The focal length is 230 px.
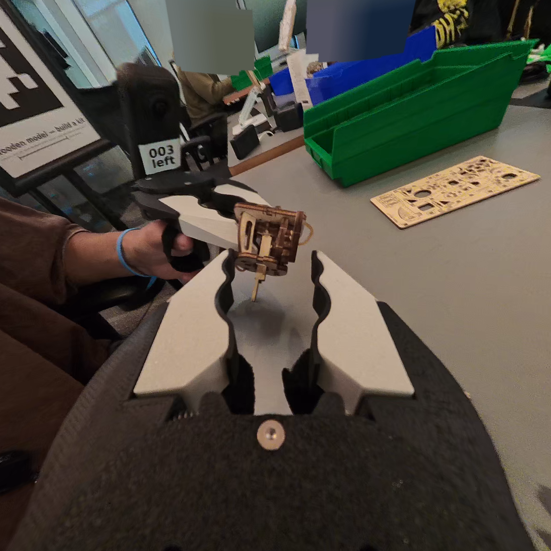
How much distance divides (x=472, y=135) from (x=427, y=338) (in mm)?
393

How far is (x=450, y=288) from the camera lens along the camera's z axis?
22.1 centimetres

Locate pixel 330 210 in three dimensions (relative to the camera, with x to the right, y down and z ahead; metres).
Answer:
(0.091, -0.109, 0.387)

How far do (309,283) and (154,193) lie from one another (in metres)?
0.19

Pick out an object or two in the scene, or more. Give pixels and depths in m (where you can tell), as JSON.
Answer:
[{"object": "strip", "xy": [258, 283]}, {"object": "green bin", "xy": [402, 119], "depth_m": 0.347}, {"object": "wooden parts sheet", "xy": [453, 190], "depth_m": 0.308}, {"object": "assembly", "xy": [268, 235], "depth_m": 0.142}]

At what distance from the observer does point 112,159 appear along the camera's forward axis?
3776mm

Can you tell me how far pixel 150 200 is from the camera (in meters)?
0.19

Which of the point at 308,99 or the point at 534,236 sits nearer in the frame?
the point at 534,236

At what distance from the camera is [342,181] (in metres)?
0.41

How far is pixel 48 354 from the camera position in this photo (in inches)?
10.21

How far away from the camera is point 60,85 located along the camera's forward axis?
461 mm

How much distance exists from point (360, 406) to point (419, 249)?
0.26 metres

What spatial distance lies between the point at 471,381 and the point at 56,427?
338 mm

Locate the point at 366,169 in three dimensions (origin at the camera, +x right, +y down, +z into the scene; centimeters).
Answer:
(15.7, -18.2, 39.7)

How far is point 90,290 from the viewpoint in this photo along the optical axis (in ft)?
1.14

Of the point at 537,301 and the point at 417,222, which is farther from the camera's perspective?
the point at 417,222

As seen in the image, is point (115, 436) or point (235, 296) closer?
point (115, 436)

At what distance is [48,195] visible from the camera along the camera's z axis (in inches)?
117.45
